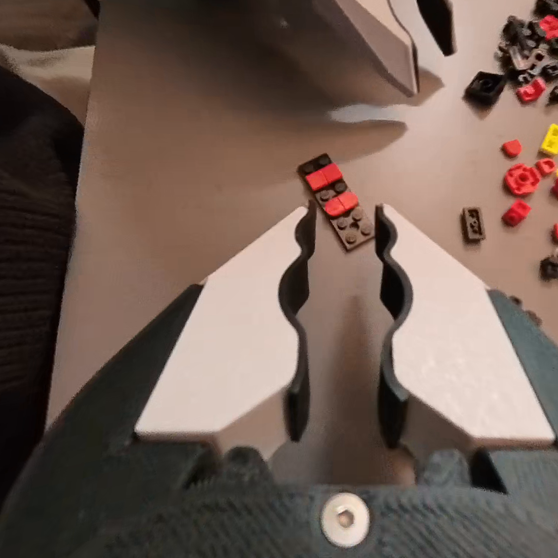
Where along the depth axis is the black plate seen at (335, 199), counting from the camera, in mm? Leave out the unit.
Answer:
180
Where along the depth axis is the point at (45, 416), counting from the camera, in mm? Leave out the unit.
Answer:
189
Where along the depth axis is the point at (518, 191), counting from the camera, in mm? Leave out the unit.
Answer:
170
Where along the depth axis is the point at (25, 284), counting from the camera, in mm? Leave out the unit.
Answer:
177
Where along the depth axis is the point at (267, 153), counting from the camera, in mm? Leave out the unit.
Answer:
196
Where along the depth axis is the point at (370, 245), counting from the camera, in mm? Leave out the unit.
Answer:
179
